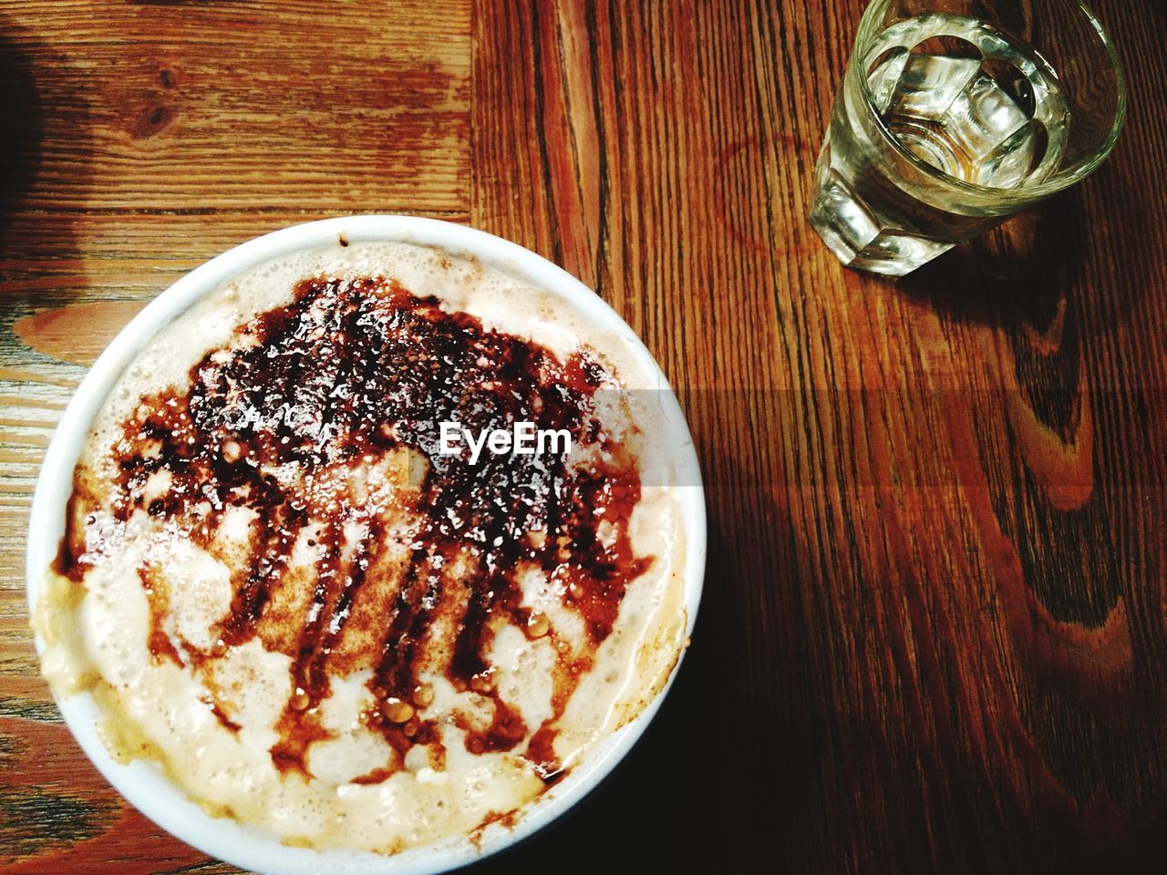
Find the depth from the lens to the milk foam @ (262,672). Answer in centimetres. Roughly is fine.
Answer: approx. 16 centimetres
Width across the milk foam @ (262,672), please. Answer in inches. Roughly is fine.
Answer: approx. 4 inches
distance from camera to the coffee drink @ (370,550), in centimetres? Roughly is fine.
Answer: approx. 16 centimetres
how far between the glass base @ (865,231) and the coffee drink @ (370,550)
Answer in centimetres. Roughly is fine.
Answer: approx. 12 centimetres
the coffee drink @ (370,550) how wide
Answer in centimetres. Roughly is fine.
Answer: approx. 10 centimetres
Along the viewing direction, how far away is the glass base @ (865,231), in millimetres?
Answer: approx. 203 millimetres
